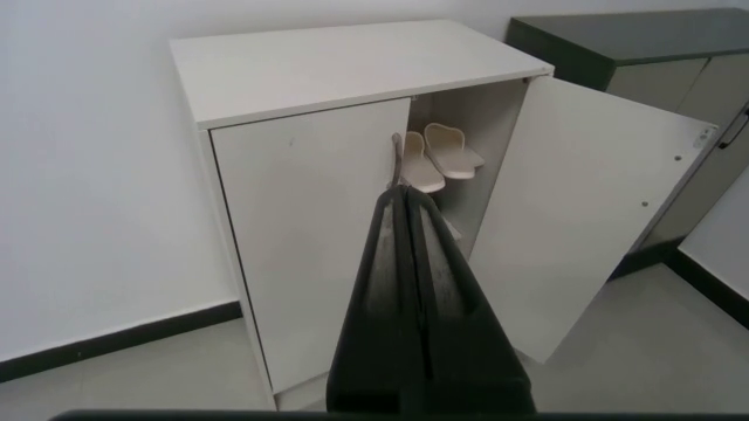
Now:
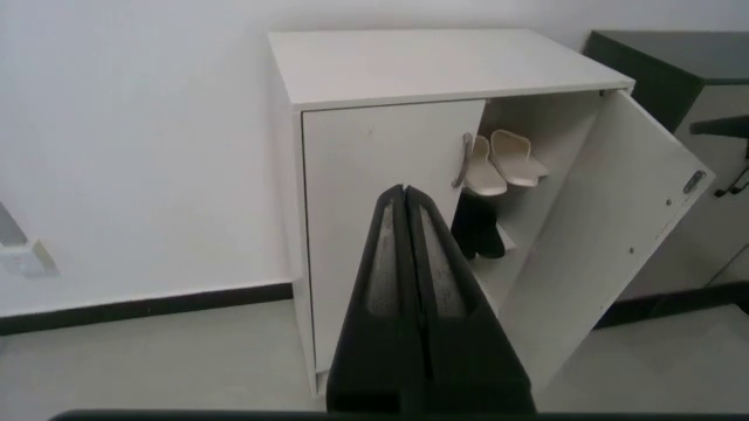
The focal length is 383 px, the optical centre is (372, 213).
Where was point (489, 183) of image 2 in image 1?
[427, 179]
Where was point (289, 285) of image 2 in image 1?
[237, 304]
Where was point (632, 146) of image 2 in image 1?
[558, 131]
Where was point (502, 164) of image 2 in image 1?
[438, 158]
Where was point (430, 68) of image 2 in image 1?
[350, 68]
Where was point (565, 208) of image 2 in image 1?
[504, 196]
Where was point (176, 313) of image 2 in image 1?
[113, 352]
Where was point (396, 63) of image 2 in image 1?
[313, 66]
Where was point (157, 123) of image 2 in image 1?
[56, 149]
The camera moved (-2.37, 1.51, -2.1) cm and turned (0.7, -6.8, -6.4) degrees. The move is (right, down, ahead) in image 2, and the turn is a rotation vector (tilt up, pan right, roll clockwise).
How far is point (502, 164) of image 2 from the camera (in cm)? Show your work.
In image 1: (438, 158)
Lens distortion: small
Corrected for the turn = (438, 158) rotated by (-0.7, 6.8, 6.4) degrees = (491, 172)
Shift in x = 491 - 502 = -11 px
Pixels from centre = 491 - 372 = 119 px
Depth = (focal length * move right - pixels from centre * move ahead) / shift = (383 * (-2.37) - 119 * (-2.1)) / (-11) = (-907.71 - (-249.9)) / (-11) = -657.81 / (-11) = 59.8 cm
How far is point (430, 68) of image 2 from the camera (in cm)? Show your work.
In image 1: (350, 68)
Lens distortion: small
Corrected for the turn = (350, 68) rotated by (-0.7, 6.8, 6.4) degrees = (411, 74)
Shift in x = 411 - 430 = -19 px
Pixels from centre = 411 - 372 = 39 px
Depth = (focal length * move right - pixels from centre * move ahead) / shift = (383 * (-2.37) - 39 * (-2.1)) / (-19) = (-907.71 - (-81.9)) / (-19) = -825.81 / (-19) = 43.5 cm
